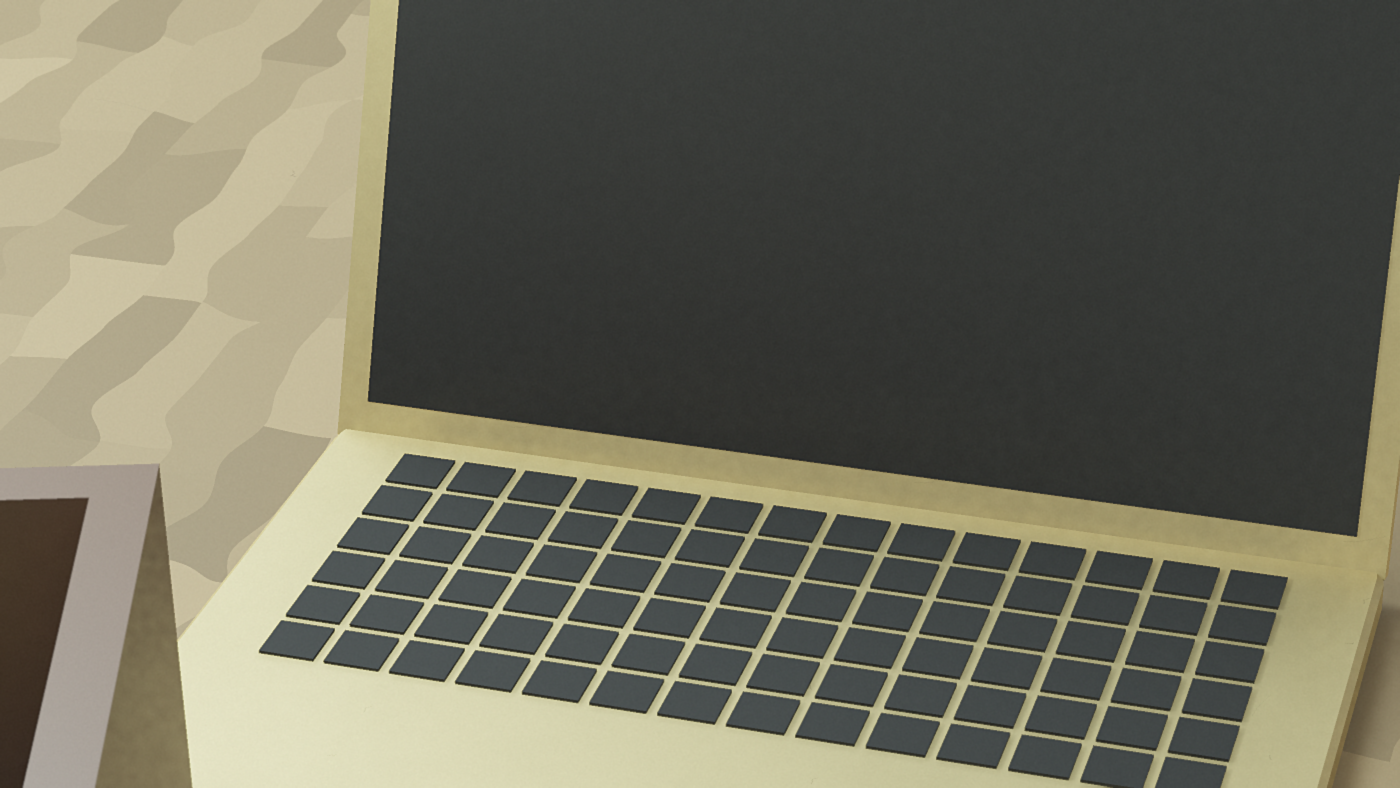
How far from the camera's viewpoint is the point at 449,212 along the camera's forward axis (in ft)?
3.68

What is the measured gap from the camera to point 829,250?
1090 millimetres

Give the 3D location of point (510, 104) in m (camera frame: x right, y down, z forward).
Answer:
(-0.056, -0.085, 1.112)

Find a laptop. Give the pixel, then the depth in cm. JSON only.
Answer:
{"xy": [840, 404], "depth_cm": 109.4}

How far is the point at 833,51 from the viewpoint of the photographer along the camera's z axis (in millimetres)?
1082

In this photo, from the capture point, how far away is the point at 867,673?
1.01 meters

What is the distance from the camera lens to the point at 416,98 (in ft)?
3.67

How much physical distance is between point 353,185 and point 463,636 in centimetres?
31.5

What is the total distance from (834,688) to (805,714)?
1.5 centimetres

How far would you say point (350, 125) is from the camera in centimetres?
135.6

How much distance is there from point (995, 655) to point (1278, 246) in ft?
0.46

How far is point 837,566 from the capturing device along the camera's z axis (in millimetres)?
1063

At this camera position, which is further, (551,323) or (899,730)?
(551,323)

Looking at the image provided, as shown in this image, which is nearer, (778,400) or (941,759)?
(941,759)

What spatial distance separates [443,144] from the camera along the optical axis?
1119 mm

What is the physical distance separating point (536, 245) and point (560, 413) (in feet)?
0.16

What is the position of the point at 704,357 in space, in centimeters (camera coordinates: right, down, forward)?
(0.1, -1.1, 110.4)
